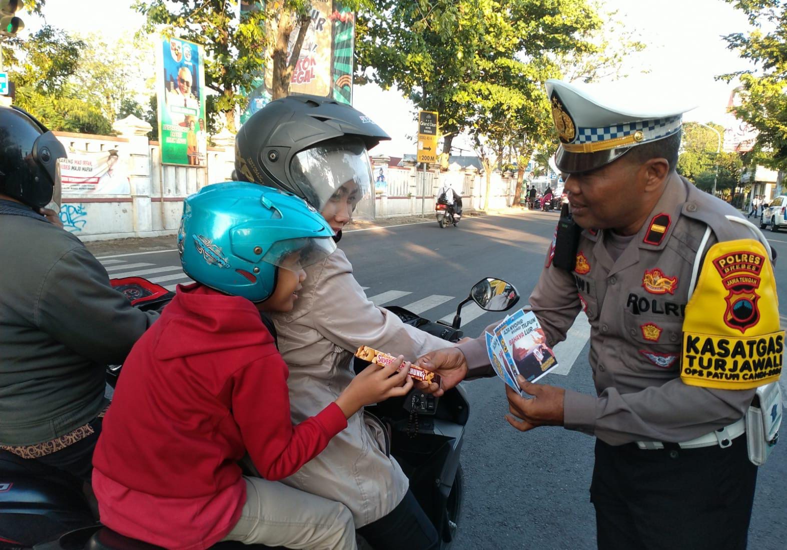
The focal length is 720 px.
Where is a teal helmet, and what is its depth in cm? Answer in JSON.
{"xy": [248, 237], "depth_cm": 126.1}
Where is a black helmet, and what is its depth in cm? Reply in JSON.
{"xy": [309, 149], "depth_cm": 150.6}
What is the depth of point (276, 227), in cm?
126.8
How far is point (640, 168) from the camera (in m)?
1.30
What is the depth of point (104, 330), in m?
1.42
